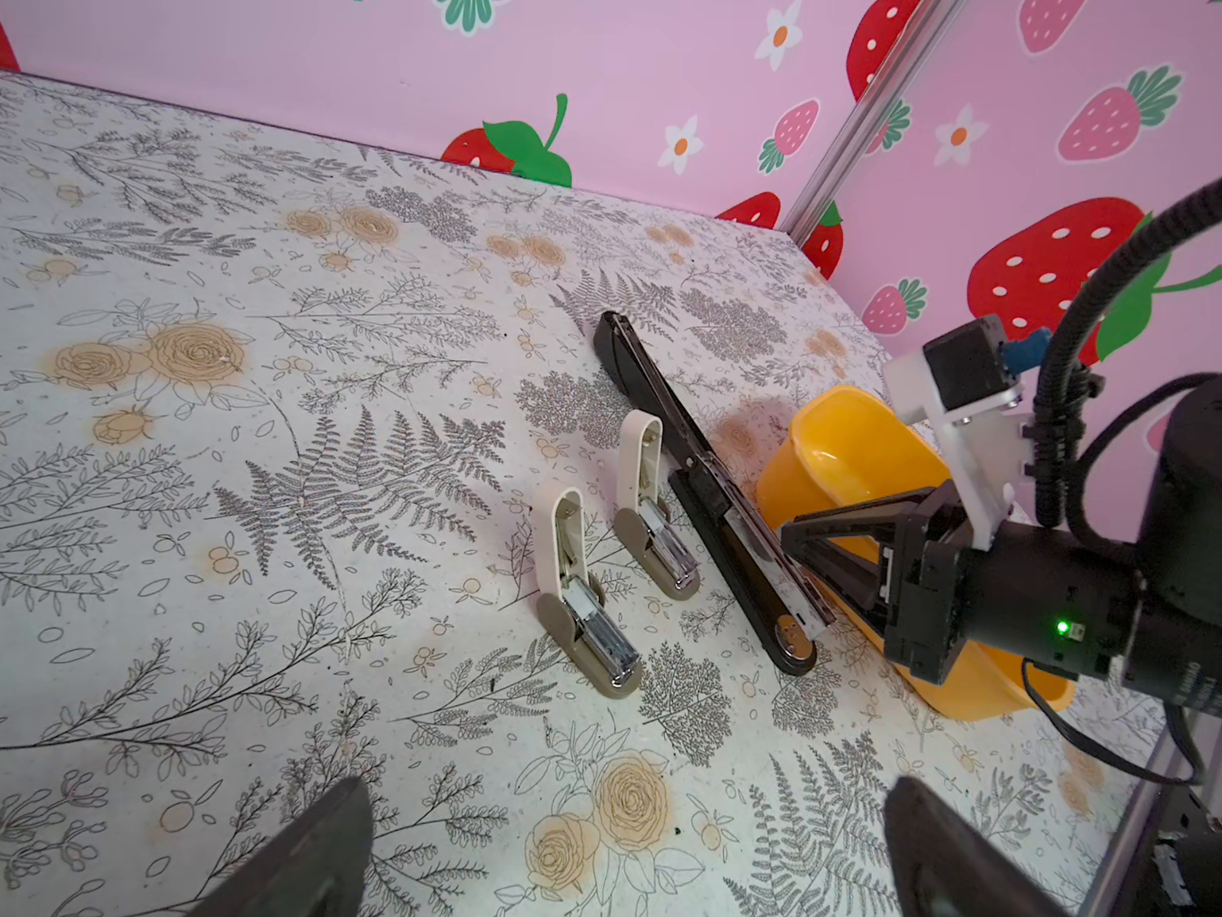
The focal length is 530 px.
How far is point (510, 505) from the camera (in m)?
0.319
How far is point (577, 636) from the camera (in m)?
0.276
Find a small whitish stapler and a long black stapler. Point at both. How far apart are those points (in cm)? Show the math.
Small whitish stapler: at (572, 613), depth: about 27.3 cm
Long black stapler: at (784, 607), depth: about 35.0 cm
Gap in the image plane: about 13.1 cm
Depth gap = 35.0 - 27.3 = 7.7 cm
Distance = sqrt(gap in the image plane^2 + depth gap^2) = sqrt(13.1^2 + 7.7^2) = 15.2 cm
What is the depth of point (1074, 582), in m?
0.220
